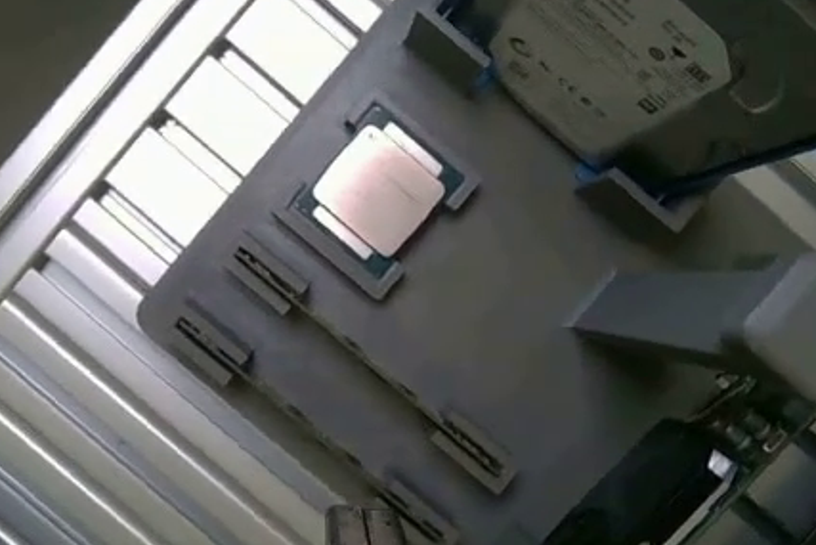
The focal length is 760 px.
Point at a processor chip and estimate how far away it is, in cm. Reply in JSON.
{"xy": [373, 188], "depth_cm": 30.0}
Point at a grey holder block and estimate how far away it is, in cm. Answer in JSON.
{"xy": [794, 322], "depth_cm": 17.6}
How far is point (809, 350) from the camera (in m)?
0.176
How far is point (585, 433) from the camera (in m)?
0.316
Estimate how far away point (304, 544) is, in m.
0.330
